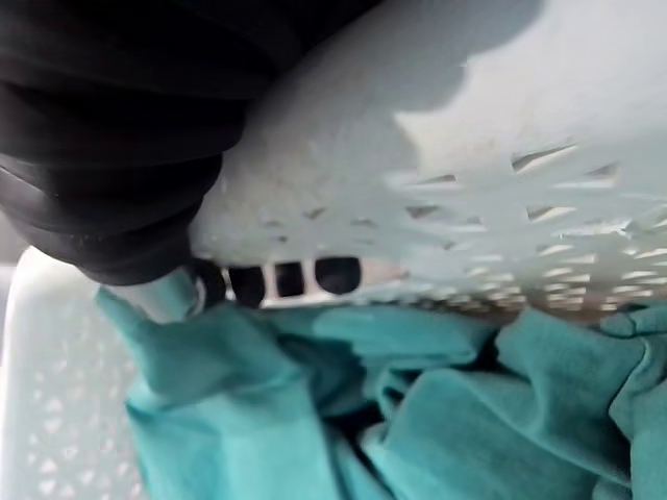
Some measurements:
Prompt: How far are pixel (570, 86) and pixel (567, 413) from each other (m)?
Response: about 0.095m

Prompt: How far are pixel (619, 292) and pixel (102, 477) from each other (m)?
Response: about 0.234m

Prompt: How far are pixel (454, 464) and pixel (329, 282) from each other (m)?
Response: about 0.075m

Prompt: How far into the scene is pixel (619, 292), counting from the camera (m)?
Response: about 0.112m

Prompt: Range to pixel (329, 282) (m)?
Response: about 0.097m

Prompt: Work out how far pixel (102, 477) is from the camera's viewpoint. Give it in m.
Response: about 0.149m

Prompt: Tell me how far into the scene pixel (570, 86) sits, measured from the camera. Give it in m.
Response: about 0.044m

Prompt: How far away does pixel (454, 464) sit from the point where this was shot (m)?
Response: about 0.106m

